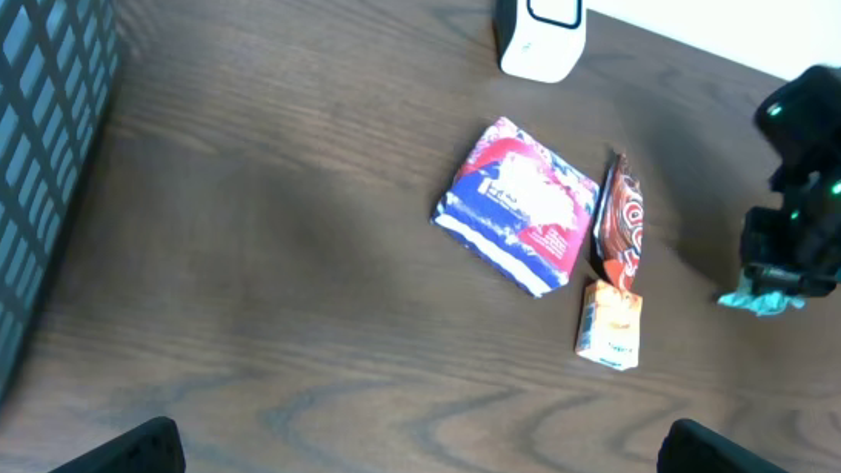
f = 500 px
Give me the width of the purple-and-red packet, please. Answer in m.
0.132 m
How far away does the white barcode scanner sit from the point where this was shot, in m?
0.533 m
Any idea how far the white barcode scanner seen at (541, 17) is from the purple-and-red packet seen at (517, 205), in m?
0.233 m
